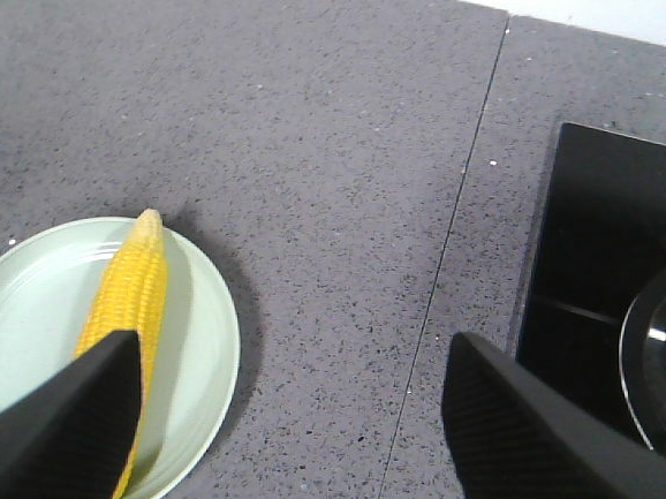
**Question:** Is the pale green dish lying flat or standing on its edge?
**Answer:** Lying flat

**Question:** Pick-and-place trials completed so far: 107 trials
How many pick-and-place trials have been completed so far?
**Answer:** 107 trials

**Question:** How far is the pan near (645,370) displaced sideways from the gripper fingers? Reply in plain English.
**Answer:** From here, 8.4 inches right.

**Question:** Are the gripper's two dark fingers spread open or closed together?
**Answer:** Spread open

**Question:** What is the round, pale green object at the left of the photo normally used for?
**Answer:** It is normally used for holding or serving food.

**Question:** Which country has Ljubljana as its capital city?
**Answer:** Slovenia

